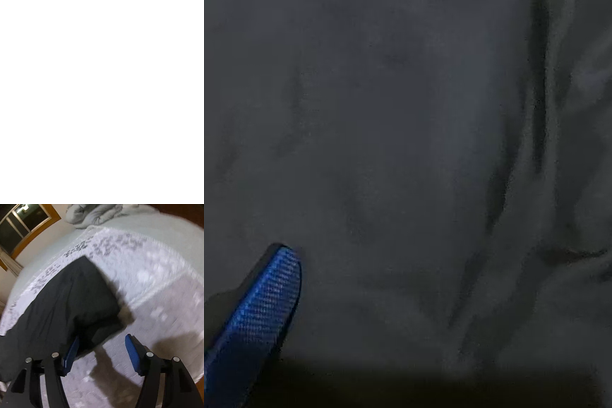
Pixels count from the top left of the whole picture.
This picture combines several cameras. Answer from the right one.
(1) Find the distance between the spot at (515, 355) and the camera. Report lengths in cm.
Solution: 10.8
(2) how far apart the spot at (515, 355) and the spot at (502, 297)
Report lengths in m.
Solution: 0.017
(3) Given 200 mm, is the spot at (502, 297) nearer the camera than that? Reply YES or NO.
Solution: YES
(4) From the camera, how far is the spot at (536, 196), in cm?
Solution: 12.3
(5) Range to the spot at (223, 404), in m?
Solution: 0.076
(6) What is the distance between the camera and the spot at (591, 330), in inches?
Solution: 4.2
